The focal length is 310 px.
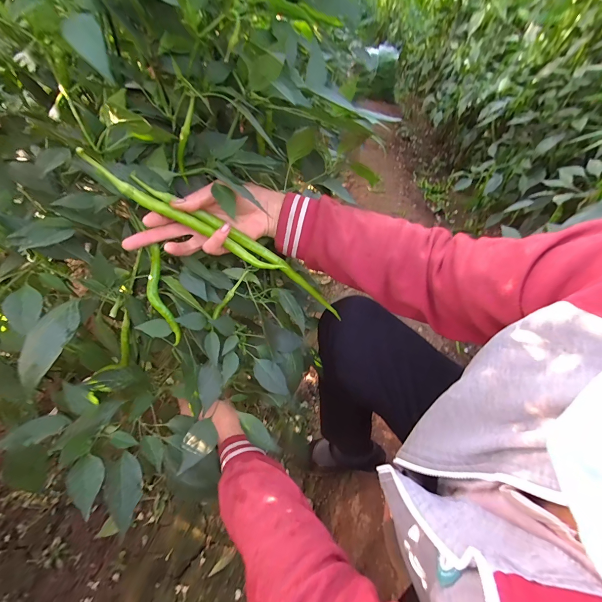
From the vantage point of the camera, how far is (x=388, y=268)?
1.274 ft

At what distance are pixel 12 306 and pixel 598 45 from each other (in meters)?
1.239

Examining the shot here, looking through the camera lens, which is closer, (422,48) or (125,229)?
(125,229)

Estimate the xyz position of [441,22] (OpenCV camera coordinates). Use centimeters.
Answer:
(71.0, -140.9, 156.4)

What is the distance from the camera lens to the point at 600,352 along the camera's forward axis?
21.0 centimetres

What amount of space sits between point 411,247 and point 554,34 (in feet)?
3.000

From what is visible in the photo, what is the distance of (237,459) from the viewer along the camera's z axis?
0.389m

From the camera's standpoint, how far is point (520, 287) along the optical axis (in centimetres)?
28.0

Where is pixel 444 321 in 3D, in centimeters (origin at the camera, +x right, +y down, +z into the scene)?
(17.5, 2.5, 37.6)

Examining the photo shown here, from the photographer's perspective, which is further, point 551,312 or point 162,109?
point 162,109

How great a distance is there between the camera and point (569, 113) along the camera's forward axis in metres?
0.790

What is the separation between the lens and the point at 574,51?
0.828m

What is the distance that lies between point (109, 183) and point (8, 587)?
925 mm

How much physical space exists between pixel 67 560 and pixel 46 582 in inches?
1.81

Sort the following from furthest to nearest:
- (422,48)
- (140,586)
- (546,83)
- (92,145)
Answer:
(422,48) > (546,83) > (140,586) > (92,145)

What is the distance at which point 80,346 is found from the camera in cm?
46.6

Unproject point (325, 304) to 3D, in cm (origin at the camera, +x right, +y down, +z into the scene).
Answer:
(3.8, 0.6, 46.5)

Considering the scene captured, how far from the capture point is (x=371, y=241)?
1.277 ft

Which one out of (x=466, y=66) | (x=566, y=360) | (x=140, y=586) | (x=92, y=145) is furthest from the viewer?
(x=466, y=66)

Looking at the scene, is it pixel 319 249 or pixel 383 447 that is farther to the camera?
pixel 383 447

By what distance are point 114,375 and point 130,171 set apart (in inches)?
10.04

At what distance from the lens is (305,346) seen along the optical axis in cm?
59.5

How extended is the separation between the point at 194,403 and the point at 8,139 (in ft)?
1.375
